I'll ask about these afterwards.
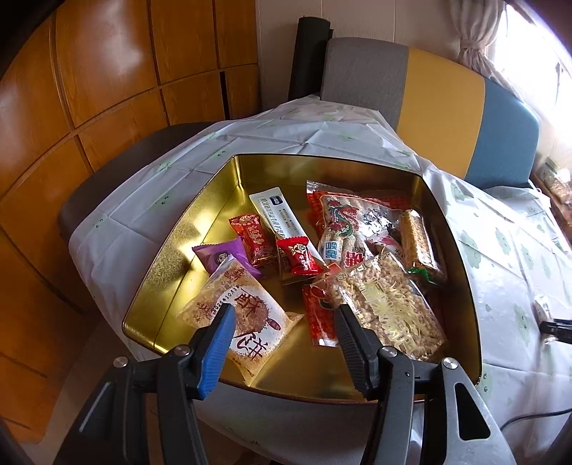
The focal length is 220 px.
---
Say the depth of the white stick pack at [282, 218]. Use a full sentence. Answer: The distance between the lens and the white stick pack at [282, 218] is 24.8 cm.
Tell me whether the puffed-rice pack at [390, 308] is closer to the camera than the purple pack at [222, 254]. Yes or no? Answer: Yes
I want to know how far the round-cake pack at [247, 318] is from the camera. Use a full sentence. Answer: Measured from the camera, the round-cake pack at [247, 318] is 15.9 cm away.
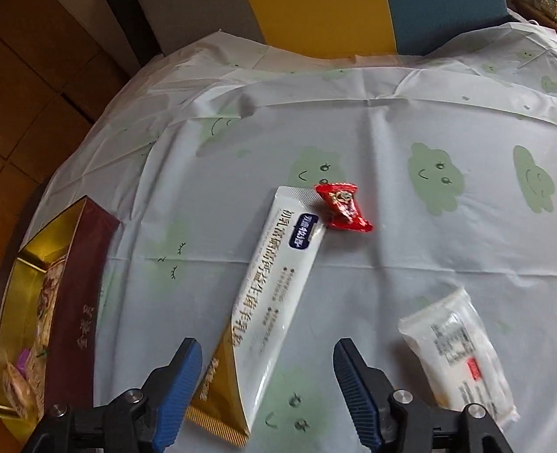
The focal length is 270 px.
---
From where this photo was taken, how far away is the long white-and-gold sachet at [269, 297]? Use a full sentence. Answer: Seen from the camera, the long white-and-gold sachet at [269, 297] lies at a depth of 15.8 cm.
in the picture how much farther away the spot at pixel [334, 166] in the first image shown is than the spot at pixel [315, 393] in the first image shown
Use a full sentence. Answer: Relative to the camera, the spot at pixel [334, 166] in the first image shown is deeper than the spot at pixel [315, 393] in the first image shown by 13.8 cm.
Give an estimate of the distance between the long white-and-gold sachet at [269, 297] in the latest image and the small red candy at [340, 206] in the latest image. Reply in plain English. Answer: Straight-line distance, the long white-and-gold sachet at [269, 297] in the latest image to the small red candy at [340, 206] in the latest image: 7.2 cm.
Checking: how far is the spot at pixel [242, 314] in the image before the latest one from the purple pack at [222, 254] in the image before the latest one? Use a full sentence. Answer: A straight line from the spot at pixel [242, 314] in the image before the latest one to the purple pack at [222, 254] in the image before the latest one would be 6.4 cm long.
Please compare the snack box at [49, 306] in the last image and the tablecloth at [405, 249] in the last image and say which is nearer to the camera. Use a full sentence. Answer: Of the snack box at [49, 306] in the last image and the tablecloth at [405, 249] in the last image, the shallower in depth is the tablecloth.
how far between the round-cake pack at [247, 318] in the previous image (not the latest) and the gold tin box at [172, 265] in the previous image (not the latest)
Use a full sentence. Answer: From the round-cake pack at [247, 318] in the previous image (not the latest) to the gold tin box at [172, 265] in the previous image (not the latest) it is 9.8 cm.
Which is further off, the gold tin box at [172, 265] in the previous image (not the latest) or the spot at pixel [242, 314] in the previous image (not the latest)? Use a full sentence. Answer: Of the gold tin box at [172, 265] in the previous image (not the latest) and the spot at pixel [242, 314] in the previous image (not the latest), the more remote from the camera is the gold tin box at [172, 265] in the previous image (not the latest).
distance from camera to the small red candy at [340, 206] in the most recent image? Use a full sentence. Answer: The small red candy at [340, 206] in the most recent image lies at roughly 16.8 cm from the camera.
